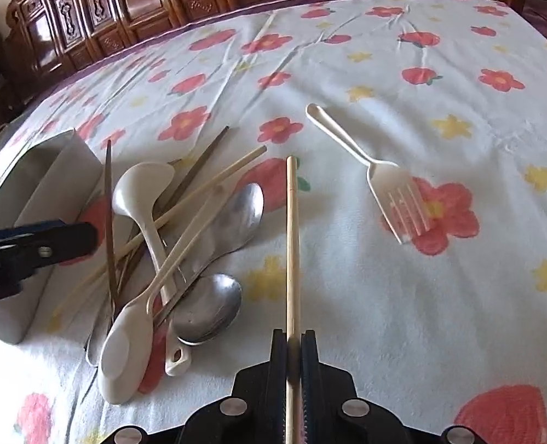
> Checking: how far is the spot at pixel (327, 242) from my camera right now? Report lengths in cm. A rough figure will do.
18 centimeters
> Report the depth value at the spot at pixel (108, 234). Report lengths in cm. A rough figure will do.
24 centimeters
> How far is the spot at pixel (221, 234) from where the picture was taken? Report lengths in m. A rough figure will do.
0.21 meters
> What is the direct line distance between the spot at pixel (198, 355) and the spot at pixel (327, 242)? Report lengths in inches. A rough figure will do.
4 inches
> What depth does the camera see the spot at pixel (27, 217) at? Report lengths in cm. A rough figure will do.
22 centimeters
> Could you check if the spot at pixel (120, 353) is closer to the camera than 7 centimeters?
no
